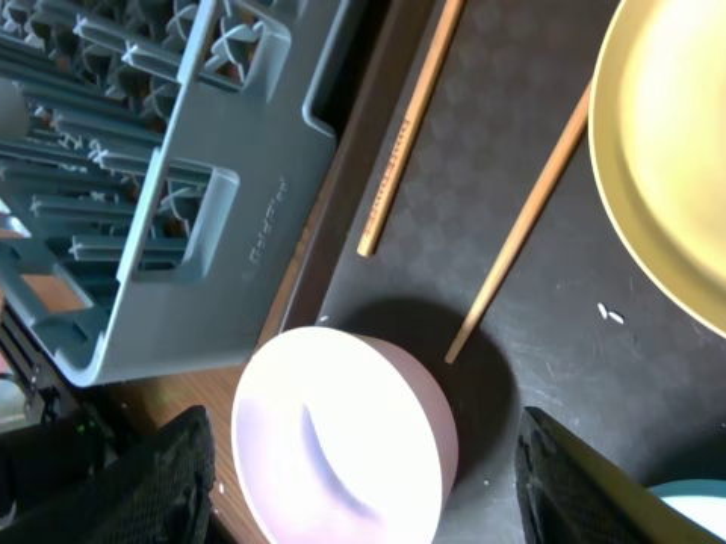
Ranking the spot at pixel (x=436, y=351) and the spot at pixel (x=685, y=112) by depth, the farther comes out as the spot at pixel (x=436, y=351).
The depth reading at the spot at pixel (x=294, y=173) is 26.4 cm.
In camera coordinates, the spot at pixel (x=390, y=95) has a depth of 25.2 cm.
